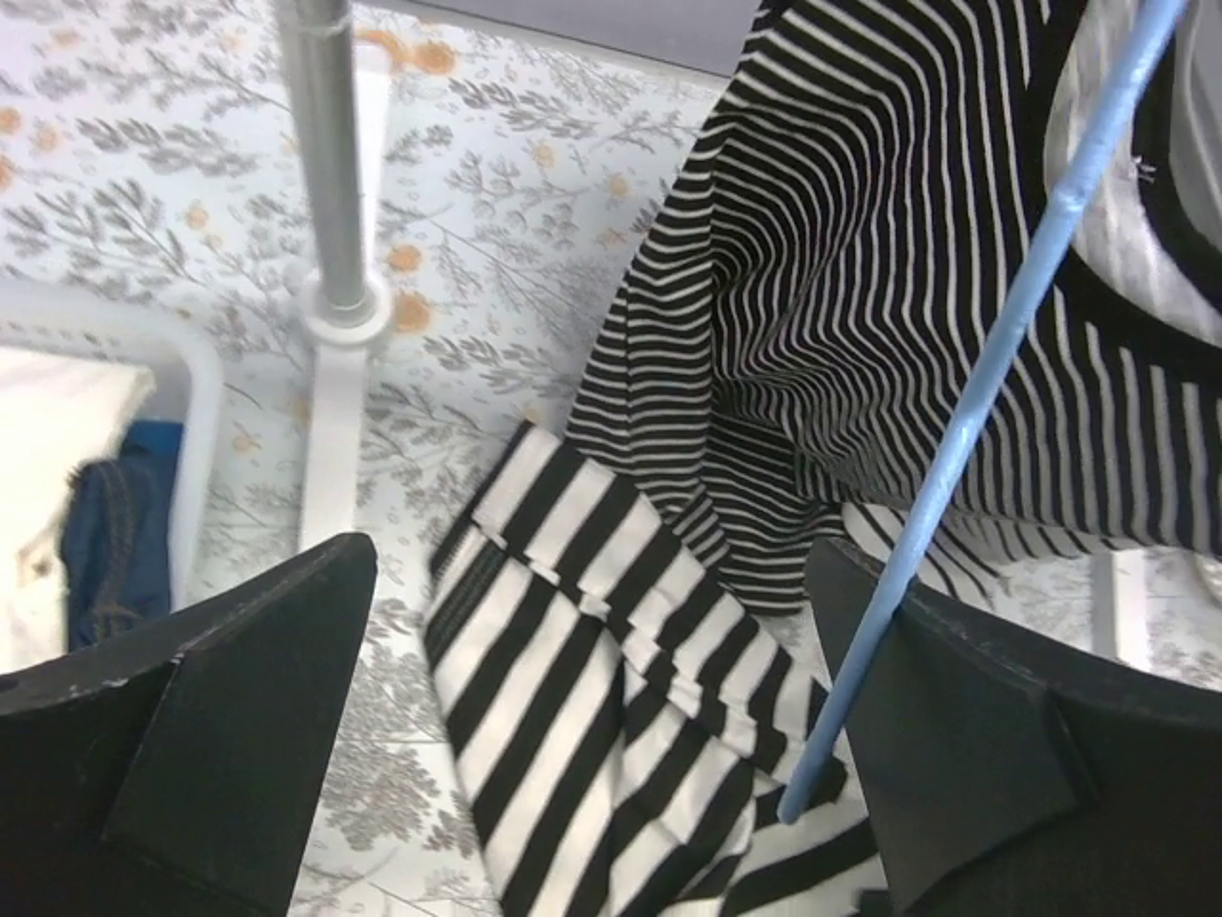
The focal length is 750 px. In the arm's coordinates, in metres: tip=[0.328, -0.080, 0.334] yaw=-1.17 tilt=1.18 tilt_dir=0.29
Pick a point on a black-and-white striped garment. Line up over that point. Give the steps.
Black-and-white striped garment: pixel (631, 721)
Going straight down, the gripper lands at: (453, 640)
Offset right in the image ~ 0.103 m
Offset up in the image ~ -0.045 m
Image right, in the arm's axes = (cos(yaw), sin(yaw)) = (cos(-1.17), sin(-1.17)) = (0.390, -0.921)
Image up, in the arm's axes = (-sin(yaw), cos(yaw)) = (0.921, 0.390)
Move = offset right * image right + offset up * image up = 0.103 * (0.390, -0.921) + (-0.045) * (0.921, 0.390) = (-0.001, -0.112) m
Goal = tip + move = (0.328, -0.080) + (-0.001, -0.112) = (0.327, -0.192) m
Distance to move = sqrt((-0.001)**2 + (-0.112)**2) = 0.112 m
Lined up to begin with (within 0.02 m)? 0.112 >= 0.02, so no
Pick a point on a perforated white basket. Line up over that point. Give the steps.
Perforated white basket: pixel (58, 319)
Going straight down, the gripper lands at: (453, 640)
Offset right in the image ~ -0.196 m
Offset up in the image ~ 0.134 m
Image right, in the arm's axes = (cos(yaw), sin(yaw)) = (cos(-1.17), sin(-1.17)) = (0.390, -0.921)
Image up, in the arm's axes = (-sin(yaw), cos(yaw)) = (0.921, 0.390)
Move = offset right * image right + offset up * image up = -0.196 * (0.390, -0.921) + 0.134 * (0.921, 0.390) = (0.047, 0.233) m
Goal = tip + move = (0.328, -0.080) + (0.047, 0.233) = (0.375, 0.153) m
Distance to move = sqrt(0.047**2 + 0.233**2) = 0.238 m
Lined up to begin with (within 0.02 m)? 0.238 >= 0.02, so no
